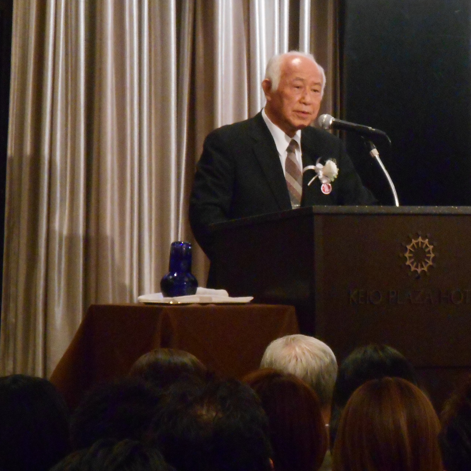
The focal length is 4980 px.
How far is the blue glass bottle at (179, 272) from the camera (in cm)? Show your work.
Edges: (178, 241), (178, 296)
Actual size ≈ 16.3 cm
Apparent size = 296 - 241 = 55 px
Depth = focal length × actual size / apparent size = 4980 × 16.3 / 55 = 1475.9 cm
